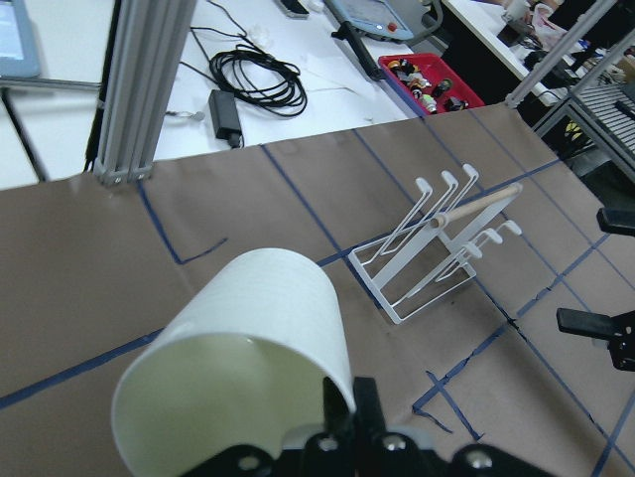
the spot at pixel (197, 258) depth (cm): 59.3
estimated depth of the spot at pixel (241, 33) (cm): 109.4
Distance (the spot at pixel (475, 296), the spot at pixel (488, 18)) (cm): 179.8
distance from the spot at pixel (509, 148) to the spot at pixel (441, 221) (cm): 77.8
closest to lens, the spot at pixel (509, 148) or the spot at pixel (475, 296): spot at pixel (475, 296)
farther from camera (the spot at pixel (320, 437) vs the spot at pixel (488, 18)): spot at pixel (488, 18)
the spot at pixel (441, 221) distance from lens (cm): 56.2
